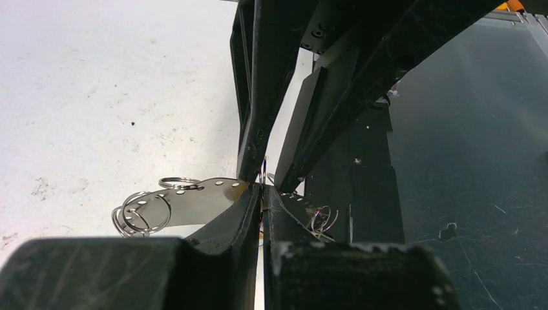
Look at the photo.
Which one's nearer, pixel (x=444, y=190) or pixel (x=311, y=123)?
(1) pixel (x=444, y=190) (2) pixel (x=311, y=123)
(2) pixel (x=311, y=123)
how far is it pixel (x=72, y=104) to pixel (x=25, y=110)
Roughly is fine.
3 inches
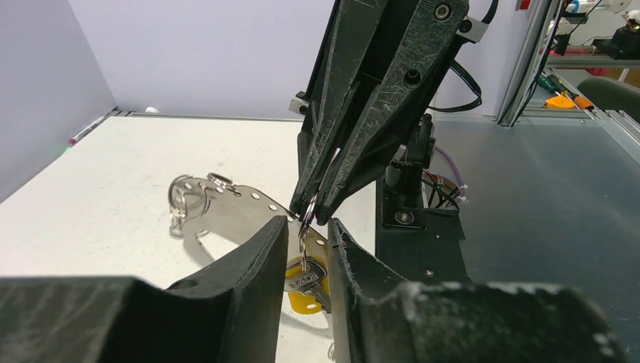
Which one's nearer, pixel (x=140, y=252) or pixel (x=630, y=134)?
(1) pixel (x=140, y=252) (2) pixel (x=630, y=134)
(1) pixel (x=140, y=252)
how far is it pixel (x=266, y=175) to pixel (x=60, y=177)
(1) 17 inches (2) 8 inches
(1) 17 inches
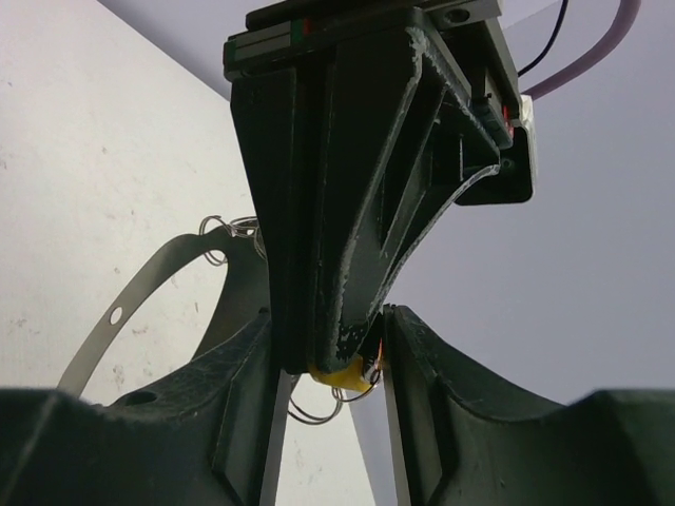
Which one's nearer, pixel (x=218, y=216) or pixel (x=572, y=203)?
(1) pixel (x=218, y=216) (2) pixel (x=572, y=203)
(1) pixel (x=218, y=216)
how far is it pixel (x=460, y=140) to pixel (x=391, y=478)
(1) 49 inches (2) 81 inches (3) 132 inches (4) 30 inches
(4) 30 inches
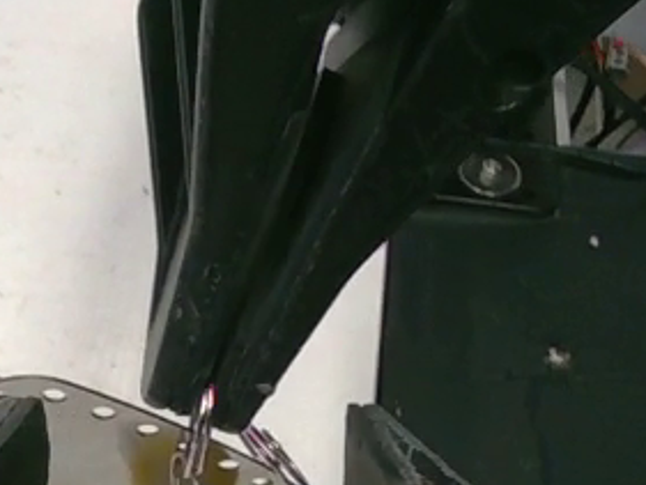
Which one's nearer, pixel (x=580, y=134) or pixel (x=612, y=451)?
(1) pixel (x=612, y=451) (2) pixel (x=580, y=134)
(1) pixel (x=612, y=451)
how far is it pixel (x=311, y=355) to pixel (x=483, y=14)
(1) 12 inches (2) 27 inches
(1) 12 inches
